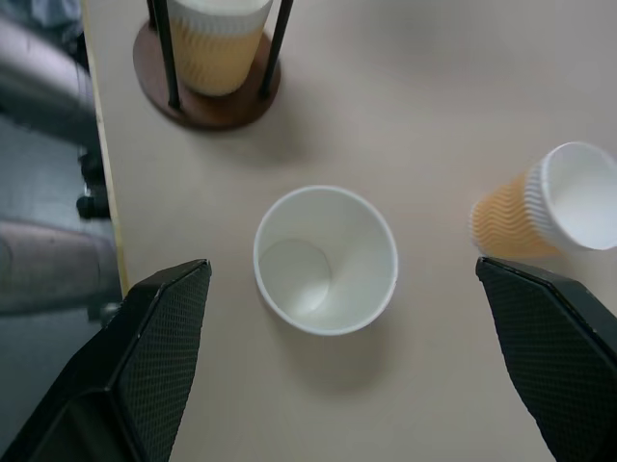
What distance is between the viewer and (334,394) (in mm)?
256

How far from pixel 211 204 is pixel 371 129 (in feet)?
0.47

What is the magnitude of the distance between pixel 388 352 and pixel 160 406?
0.755 ft

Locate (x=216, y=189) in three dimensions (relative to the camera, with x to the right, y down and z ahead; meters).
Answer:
(-0.060, -0.030, 0.268)

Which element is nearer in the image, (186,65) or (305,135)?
(186,65)

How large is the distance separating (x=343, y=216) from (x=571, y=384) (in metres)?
0.16

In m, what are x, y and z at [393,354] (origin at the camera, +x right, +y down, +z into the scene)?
(0.066, 0.089, 0.273)

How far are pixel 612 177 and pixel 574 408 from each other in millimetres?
264

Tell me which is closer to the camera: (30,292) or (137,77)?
(137,77)

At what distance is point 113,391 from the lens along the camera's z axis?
5.4 centimetres

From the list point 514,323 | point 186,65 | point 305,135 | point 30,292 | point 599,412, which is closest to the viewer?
point 599,412

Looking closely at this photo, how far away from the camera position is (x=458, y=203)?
0.32 metres

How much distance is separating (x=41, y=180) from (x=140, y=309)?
1.08 metres

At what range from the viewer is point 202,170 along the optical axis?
0.879ft

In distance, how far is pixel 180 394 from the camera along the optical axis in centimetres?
7.8

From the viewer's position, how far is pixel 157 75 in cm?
27.2

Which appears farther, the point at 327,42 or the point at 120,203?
the point at 327,42

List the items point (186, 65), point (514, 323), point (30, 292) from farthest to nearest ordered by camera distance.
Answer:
point (30, 292), point (186, 65), point (514, 323)

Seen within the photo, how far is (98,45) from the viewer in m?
0.27

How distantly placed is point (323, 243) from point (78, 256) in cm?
29.0

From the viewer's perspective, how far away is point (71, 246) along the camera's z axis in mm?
403

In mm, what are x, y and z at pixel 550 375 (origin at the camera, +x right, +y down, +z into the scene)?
(48, 28, 71)

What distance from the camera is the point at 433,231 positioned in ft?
1.00
